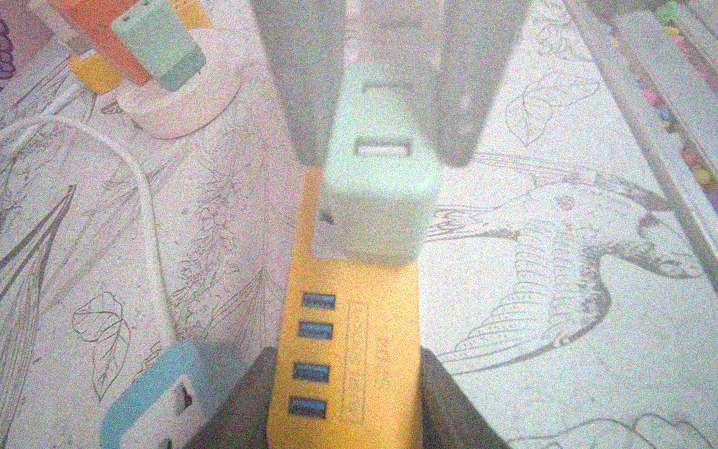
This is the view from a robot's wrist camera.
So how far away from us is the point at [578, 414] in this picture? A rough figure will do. about 10 cm
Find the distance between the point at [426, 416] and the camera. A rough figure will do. about 8 cm
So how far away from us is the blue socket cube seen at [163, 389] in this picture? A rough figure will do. about 10 cm
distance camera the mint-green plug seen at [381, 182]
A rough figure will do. about 5 cm
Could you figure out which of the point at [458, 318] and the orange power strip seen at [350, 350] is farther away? the point at [458, 318]
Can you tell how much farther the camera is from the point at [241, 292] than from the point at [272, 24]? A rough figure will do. about 10 cm
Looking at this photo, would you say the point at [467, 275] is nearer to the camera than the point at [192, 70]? yes
